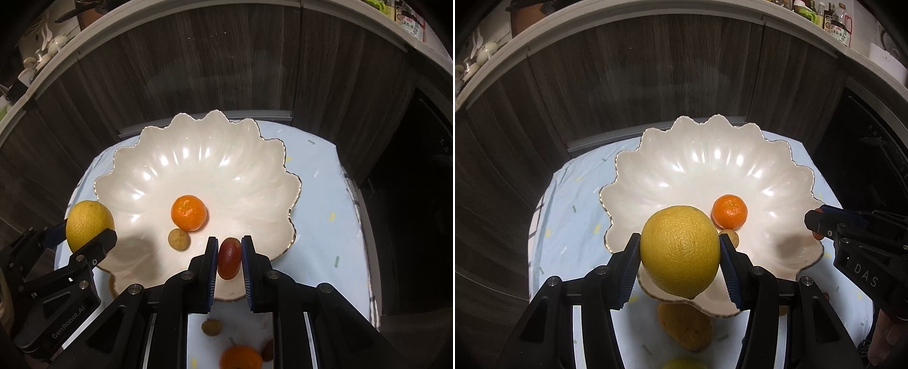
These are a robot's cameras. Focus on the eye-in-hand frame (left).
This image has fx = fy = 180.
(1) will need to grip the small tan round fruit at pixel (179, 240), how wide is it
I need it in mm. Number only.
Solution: 29
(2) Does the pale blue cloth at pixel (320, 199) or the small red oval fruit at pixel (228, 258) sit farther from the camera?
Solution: pale blue cloth
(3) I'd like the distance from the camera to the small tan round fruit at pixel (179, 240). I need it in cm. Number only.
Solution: 19.9
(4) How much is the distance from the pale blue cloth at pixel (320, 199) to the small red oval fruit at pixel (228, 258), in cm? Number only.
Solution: 18.1
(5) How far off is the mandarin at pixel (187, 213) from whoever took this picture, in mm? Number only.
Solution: 203
